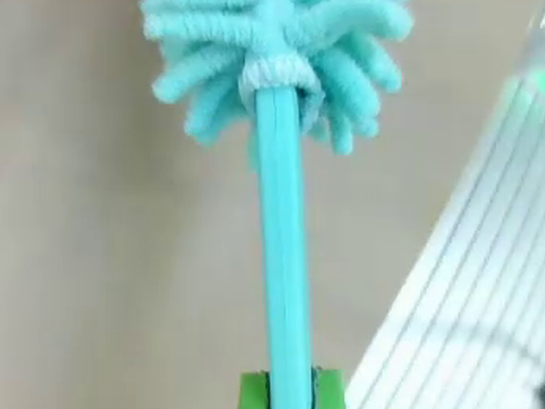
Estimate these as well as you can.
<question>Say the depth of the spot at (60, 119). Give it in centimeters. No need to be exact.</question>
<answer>38 cm</answer>
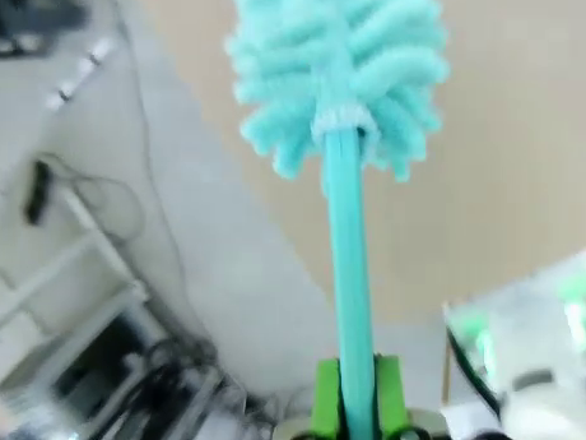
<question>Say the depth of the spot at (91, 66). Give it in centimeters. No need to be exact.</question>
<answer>158 cm</answer>
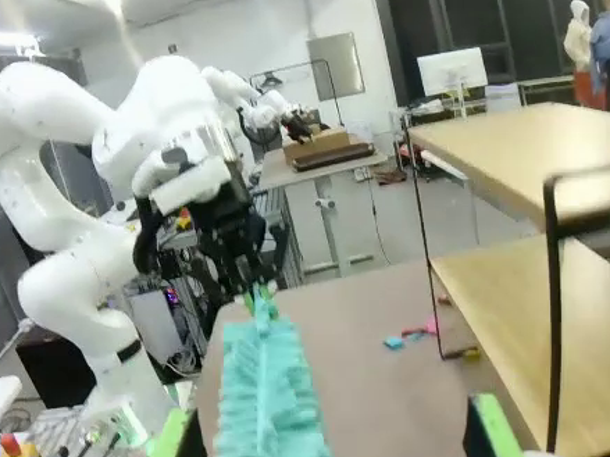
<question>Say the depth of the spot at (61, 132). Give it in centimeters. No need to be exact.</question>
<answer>73 cm</answer>
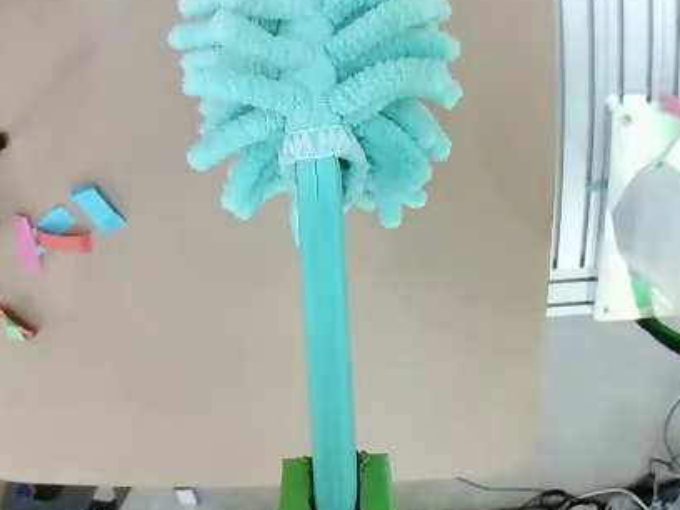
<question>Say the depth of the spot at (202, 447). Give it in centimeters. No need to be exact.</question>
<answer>55 cm</answer>
